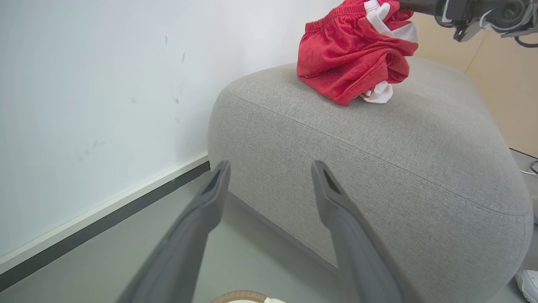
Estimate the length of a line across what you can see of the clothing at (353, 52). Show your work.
Actual span ≈ 17.7 cm
Edge pixels: (299, 52), (413, 52)
Span in the image = 413 - 299 = 114 px
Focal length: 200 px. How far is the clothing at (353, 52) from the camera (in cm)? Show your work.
Depth = focal length * actual span / span in the image = 200 * 17.7 / 114 = 31.1 cm
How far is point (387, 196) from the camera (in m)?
0.27
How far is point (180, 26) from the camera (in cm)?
40.9
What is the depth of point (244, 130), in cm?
36.8
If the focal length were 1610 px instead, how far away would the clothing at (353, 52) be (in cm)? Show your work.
Depth = focal length * actual span / span in the image = 1610 * 17.7 / 114 = 250.0 cm
